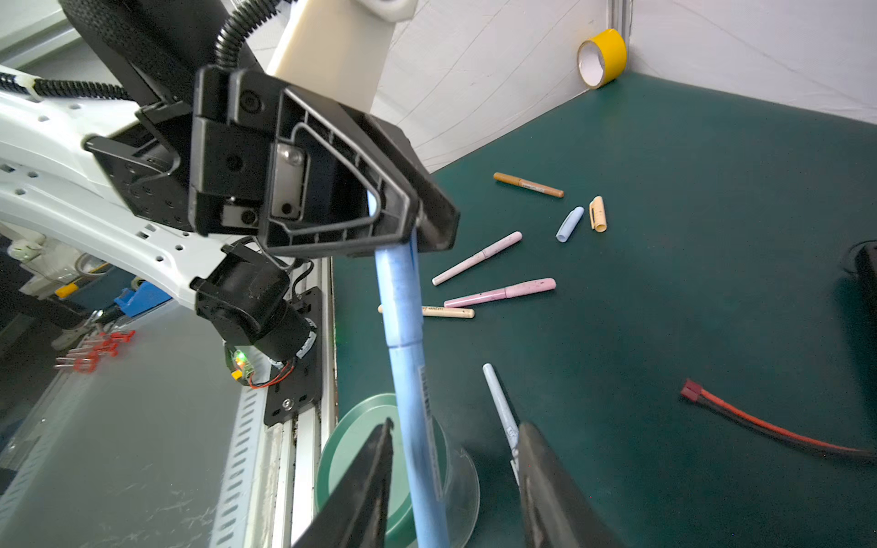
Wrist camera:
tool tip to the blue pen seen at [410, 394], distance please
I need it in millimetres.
About 18mm
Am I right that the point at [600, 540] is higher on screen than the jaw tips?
No
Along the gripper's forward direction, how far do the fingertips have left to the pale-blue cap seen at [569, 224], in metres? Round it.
About 0.33m
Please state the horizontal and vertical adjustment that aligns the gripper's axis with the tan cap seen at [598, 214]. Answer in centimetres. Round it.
19cm to the right, 4cm down
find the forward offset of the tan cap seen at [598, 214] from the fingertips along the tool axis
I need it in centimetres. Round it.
About 33cm
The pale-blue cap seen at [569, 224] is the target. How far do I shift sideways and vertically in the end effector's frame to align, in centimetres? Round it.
16cm to the right, 5cm down
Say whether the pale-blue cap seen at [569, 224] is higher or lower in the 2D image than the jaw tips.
Higher
